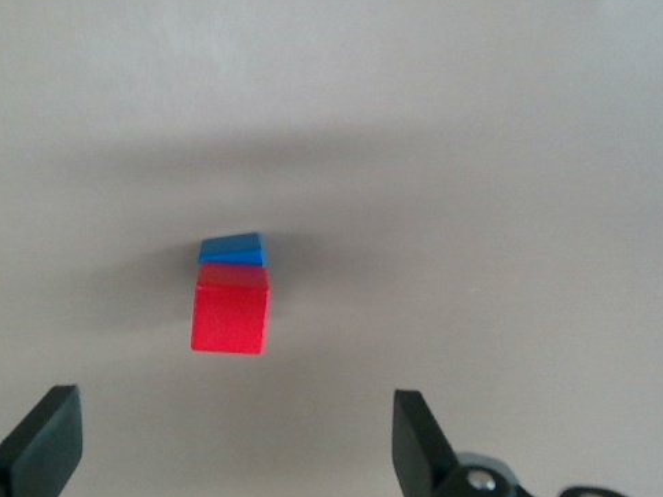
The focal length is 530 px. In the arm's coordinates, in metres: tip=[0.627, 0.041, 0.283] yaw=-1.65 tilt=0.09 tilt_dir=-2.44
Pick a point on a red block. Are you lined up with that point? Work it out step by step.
Red block: pixel (232, 294)
Where the gripper would land: (237, 216)
Offset right in the image ≈ -0.004 m
Offset up in the image ≈ -0.032 m
Image right, in the arm's axes = (cos(yaw), sin(yaw)) = (cos(-1.65), sin(-1.65)) = (-0.079, -0.997)
Image up, in the arm's axes = (-sin(yaw), cos(yaw)) = (0.997, -0.079)
Move = offset right × image right + offset up × image up = -0.004 × (-0.079, -0.997) + (-0.032) × (0.997, -0.079) = (-0.032, 0.007) m
New position = tip + move = (0.627, 0.041) + (-0.032, 0.007) = (0.595, 0.048) m
Length of the move = √((-0.032)² + 0.007²) = 0.033 m
Lined up (within 0.02 m)? 0.033 ≥ 0.02, so no
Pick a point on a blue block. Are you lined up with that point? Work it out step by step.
Blue block: pixel (240, 249)
Where the gripper would land: (237, 216)
Offset right in the image ≈ 0.002 m
Offset up in the image ≈ -0.018 m
Image right, in the arm's axes = (cos(yaw), sin(yaw)) = (cos(-1.65), sin(-1.65)) = (-0.079, -0.997)
Image up, in the arm's axes = (-sin(yaw), cos(yaw)) = (0.997, -0.079)
Move = offset right × image right + offset up × image up = 0.002 × (-0.079, -0.997) + (-0.018) × (0.997, -0.079) = (-0.018, -0.001) m
New position = tip + move = (0.627, 0.041) + (-0.018, -0.001) = (0.609, 0.040) m
Length of the move = √((-0.018)² + (-0.001)²) = 0.018 m
Lined up (within 0.02 m)? 0.018 < 0.02, so yes
